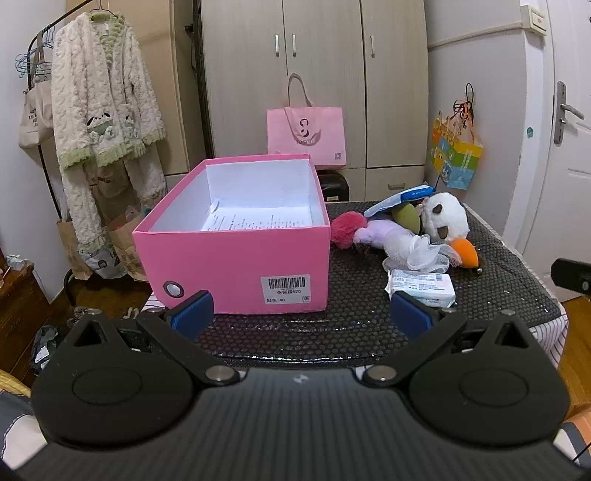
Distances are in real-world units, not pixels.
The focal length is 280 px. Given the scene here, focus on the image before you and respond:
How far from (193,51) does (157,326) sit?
1.560 m

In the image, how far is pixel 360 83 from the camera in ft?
3.606

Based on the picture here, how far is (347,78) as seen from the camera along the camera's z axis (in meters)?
1.085

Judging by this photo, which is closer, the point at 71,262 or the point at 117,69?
the point at 117,69

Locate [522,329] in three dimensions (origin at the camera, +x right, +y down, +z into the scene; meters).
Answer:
(0.075, 0.034, 0.065)

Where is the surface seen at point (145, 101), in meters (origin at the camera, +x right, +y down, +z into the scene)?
(-0.665, -0.554, 0.973)

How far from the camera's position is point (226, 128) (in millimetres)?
1123

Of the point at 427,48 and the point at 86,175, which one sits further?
the point at 427,48

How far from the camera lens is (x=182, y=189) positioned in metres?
0.399

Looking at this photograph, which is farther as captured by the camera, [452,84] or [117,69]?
[452,84]

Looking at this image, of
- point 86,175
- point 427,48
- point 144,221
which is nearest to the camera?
point 144,221

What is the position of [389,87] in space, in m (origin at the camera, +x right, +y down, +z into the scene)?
(0.420, -0.656, 1.120)

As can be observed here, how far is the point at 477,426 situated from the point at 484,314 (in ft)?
1.002

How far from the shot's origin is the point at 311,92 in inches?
43.20

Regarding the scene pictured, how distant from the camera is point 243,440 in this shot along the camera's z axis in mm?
39

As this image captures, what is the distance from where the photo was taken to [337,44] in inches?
39.59

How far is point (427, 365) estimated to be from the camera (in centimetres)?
5.9

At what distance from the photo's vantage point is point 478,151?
834mm

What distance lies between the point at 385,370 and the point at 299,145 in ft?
3.550

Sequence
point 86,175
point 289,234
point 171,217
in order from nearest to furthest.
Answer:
1. point 289,234
2. point 171,217
3. point 86,175

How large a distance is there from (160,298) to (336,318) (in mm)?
211

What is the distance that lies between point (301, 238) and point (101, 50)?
1.095m

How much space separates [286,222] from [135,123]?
939mm
